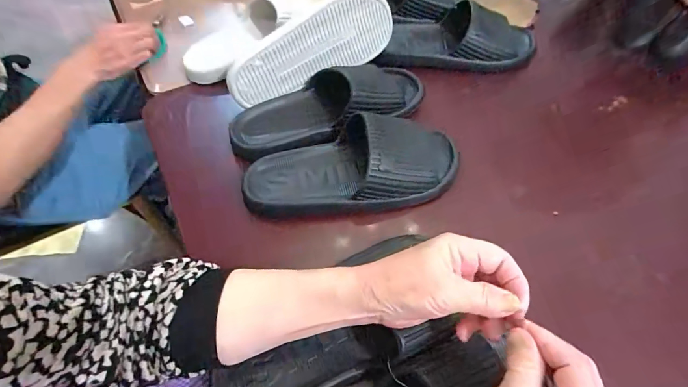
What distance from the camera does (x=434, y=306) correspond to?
26.1cm

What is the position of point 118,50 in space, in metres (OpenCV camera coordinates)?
(-0.342, -0.217, 0.562)

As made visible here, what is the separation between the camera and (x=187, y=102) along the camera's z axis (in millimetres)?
580

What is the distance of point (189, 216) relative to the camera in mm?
674

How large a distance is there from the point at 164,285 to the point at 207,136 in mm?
362

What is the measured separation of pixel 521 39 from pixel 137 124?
2.749 feet

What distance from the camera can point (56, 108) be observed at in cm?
55.8

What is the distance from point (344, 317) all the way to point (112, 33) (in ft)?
1.835

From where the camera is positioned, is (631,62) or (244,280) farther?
(631,62)

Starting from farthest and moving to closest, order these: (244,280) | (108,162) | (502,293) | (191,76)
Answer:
(108,162), (191,76), (244,280), (502,293)

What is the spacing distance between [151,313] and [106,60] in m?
0.448

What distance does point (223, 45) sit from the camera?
63.2 cm

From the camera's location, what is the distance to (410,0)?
25.25 inches

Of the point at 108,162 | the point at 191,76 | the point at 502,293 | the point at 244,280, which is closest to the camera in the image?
the point at 502,293

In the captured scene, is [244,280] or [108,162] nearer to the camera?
[244,280]

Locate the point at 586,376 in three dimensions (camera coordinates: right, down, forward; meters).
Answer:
(0.148, 0.112, 0.227)

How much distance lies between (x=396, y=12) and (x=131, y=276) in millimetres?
582

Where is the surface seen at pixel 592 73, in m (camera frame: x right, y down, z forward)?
(0.435, -0.211, 0.650)

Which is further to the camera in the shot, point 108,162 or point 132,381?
point 108,162

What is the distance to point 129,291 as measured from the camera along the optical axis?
302mm

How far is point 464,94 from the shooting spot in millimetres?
599

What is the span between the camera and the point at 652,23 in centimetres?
59.7
